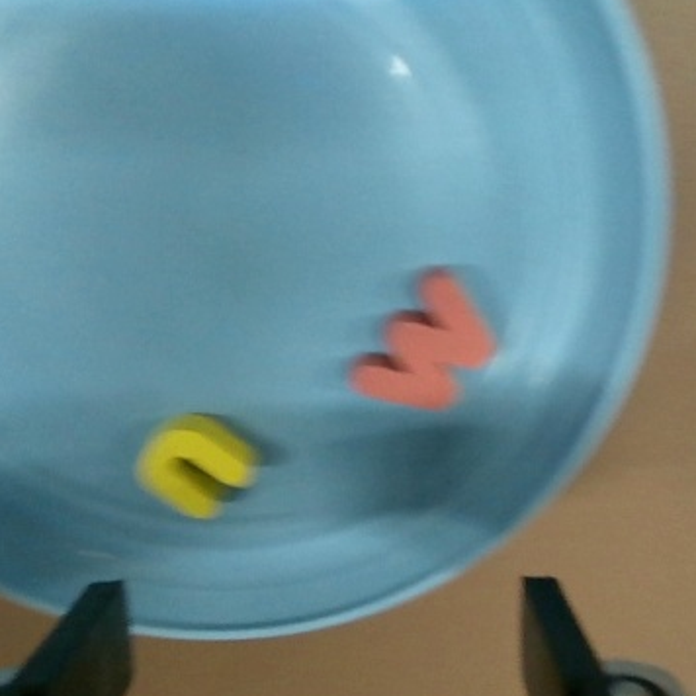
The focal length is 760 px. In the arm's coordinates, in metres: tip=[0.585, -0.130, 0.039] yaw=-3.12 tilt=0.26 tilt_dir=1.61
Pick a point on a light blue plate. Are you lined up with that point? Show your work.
Light blue plate: pixel (122, 131)
Going straight down, the gripper lands at: (332, 499)
Gap right in the picture ≈ -0.044 m
Gap up in the picture ≈ 0.094 m
Picture right, in the arm's axes = (cos(yaw), sin(yaw)) = (cos(-3.12), sin(-3.12)) = (-1.000, -0.022)
Picture up, in the arm's axes = (-sin(yaw), cos(yaw)) = (0.022, -1.000)
Move = gap right · picture right + gap up · picture up = -0.044 · (-1.000, -0.022) + 0.094 · (0.022, -1.000) = (0.046, -0.093) m
New position = tip + move = (0.585, -0.130) + (0.046, -0.093) = (0.631, -0.223) m
Distance to move = √(0.046² + (-0.093)²) = 0.104 m
Lined up (within 0.02 m)? 0.104 ≥ 0.02, so no
